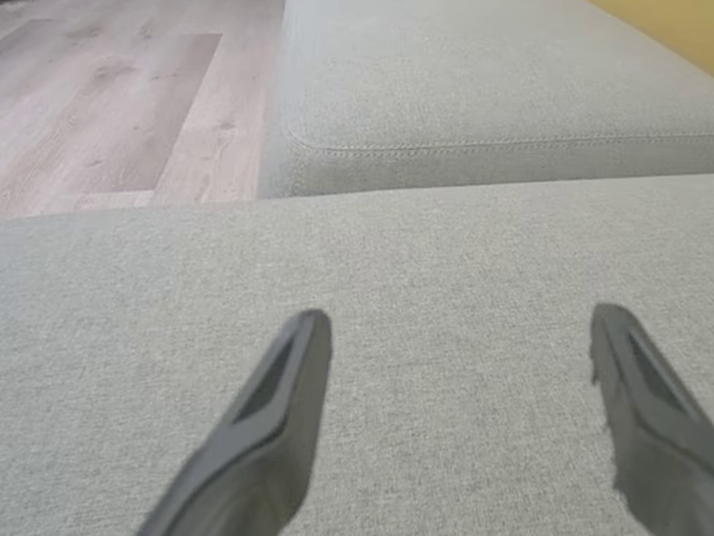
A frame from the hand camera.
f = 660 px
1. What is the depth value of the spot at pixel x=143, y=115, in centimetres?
170.4
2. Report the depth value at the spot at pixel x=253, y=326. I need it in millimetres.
338
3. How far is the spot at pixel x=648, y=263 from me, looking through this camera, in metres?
0.354
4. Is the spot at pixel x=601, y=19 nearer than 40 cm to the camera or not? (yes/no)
no
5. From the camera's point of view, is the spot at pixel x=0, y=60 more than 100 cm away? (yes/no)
yes
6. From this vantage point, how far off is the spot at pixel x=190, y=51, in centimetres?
219.8
